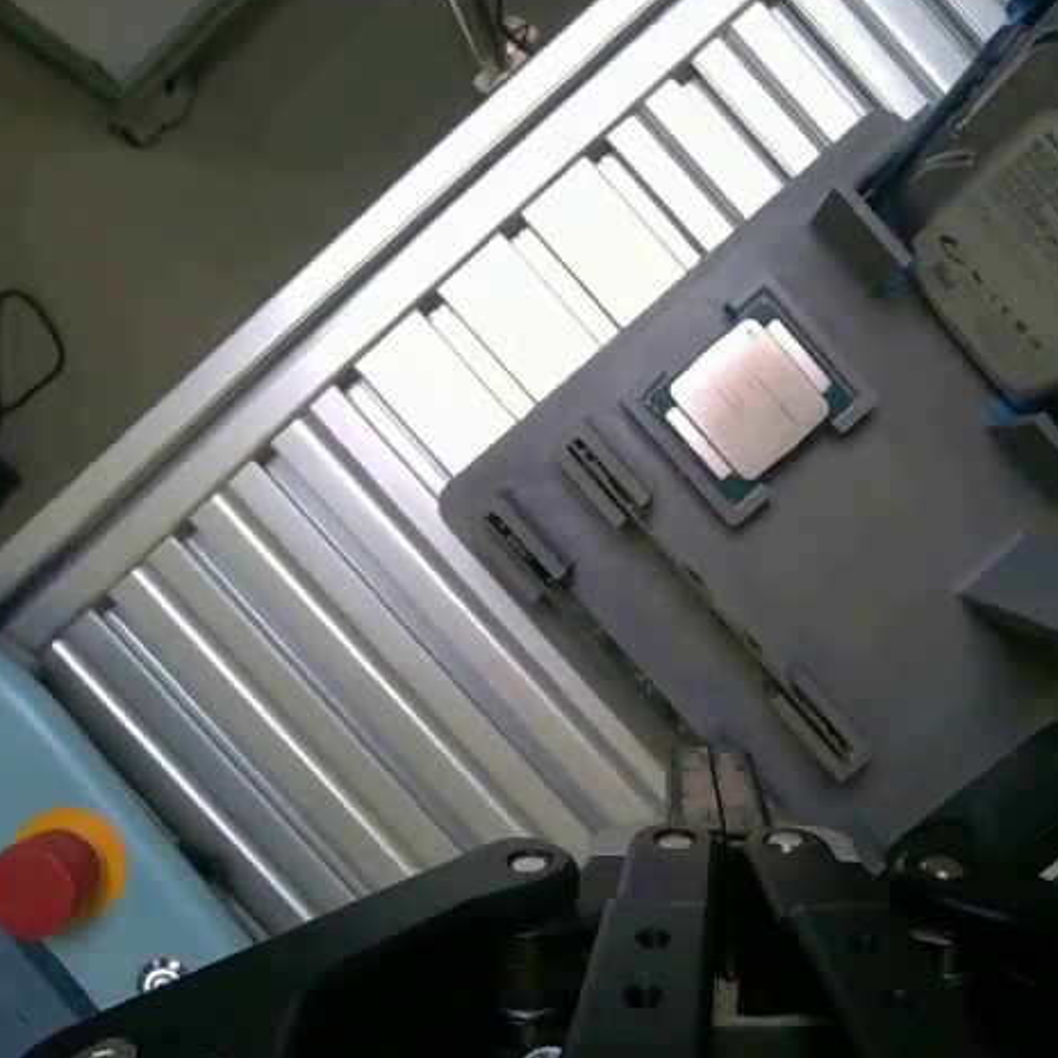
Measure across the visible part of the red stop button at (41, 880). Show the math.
Real size: about 2.9 cm
Edges: (21, 840), (65, 928)
Size in pixels = sqrt((65 - 21)^2 + (928 - 840)^2) = 98 px
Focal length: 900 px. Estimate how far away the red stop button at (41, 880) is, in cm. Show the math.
Depth = focal length * real size / size in pixels = 900 * 2.9 / 98 = 26.6 cm
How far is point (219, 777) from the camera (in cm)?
32.6
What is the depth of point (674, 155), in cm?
31.5
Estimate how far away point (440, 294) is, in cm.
31.8
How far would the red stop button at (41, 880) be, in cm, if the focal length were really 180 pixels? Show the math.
Depth = focal length * real size / size in pixels = 180 * 2.9 / 98 = 5.3 cm
